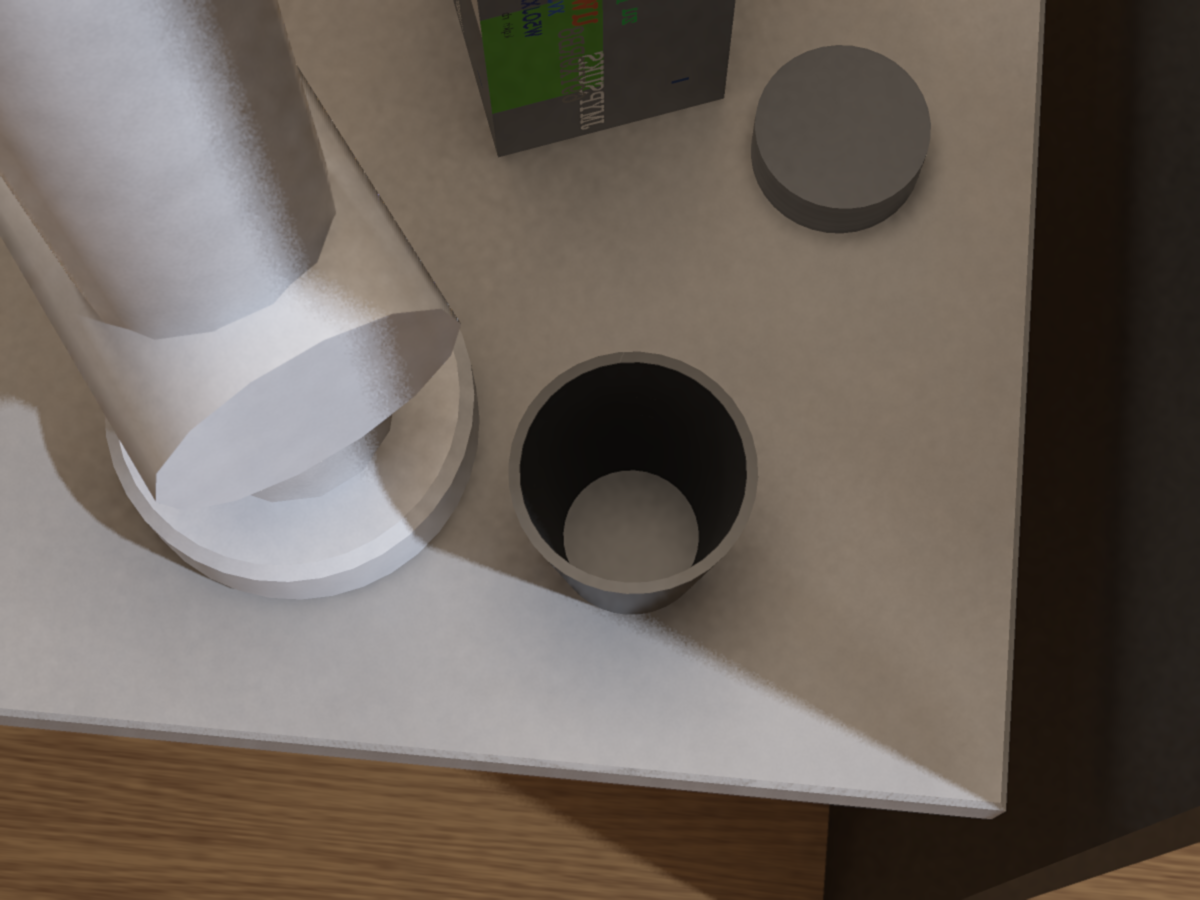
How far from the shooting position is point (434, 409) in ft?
2.146

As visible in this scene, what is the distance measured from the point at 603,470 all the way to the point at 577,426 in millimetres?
44

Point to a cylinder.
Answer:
(839, 138)

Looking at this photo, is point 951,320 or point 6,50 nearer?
point 6,50

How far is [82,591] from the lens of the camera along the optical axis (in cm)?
67.7

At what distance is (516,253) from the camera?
70.3cm

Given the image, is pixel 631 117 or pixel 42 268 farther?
pixel 631 117

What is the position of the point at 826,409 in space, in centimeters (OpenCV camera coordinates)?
(7.0, -1.3, 69.0)

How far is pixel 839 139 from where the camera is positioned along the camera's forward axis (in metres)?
0.689

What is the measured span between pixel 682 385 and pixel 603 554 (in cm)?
8.2

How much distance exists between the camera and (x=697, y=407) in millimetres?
618

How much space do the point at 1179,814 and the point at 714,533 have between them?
0.159 meters

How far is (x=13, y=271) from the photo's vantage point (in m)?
0.703

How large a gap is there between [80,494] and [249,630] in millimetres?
68

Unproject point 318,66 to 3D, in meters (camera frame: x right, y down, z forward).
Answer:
(-0.091, -0.124, 0.720)

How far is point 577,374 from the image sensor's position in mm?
605

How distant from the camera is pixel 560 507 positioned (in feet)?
2.183

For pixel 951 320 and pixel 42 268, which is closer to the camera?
pixel 42 268
